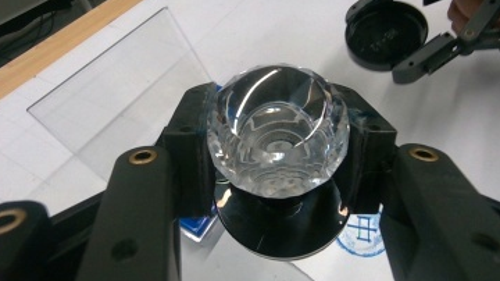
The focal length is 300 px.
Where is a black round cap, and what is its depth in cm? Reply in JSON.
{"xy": [386, 31], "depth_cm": 21.4}
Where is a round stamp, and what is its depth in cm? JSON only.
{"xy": [360, 239], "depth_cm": 21.2}
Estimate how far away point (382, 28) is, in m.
0.215
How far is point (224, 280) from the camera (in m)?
0.203
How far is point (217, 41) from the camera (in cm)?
38.0
